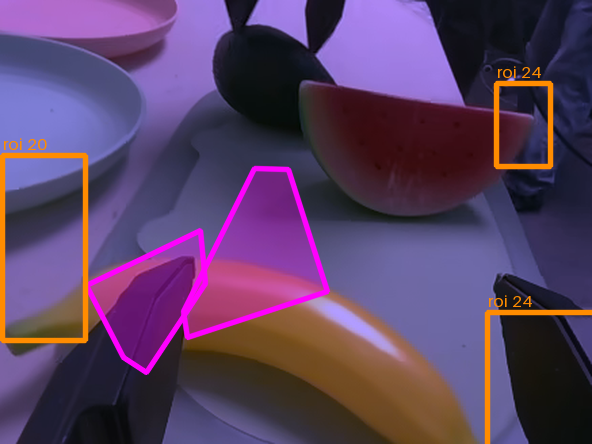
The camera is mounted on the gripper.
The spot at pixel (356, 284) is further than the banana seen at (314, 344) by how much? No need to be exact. ~7cm.
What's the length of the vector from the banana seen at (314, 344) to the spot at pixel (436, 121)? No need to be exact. ~16cm.
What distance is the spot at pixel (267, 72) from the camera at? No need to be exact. ~34cm.
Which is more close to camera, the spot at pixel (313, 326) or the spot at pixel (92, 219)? The spot at pixel (313, 326).
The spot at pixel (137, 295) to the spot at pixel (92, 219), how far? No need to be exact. ~17cm.
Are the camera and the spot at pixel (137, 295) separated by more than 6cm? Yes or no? Yes.
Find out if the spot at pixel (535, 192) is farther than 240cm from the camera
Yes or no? No.
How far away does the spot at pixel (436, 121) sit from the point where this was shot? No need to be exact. ~29cm.
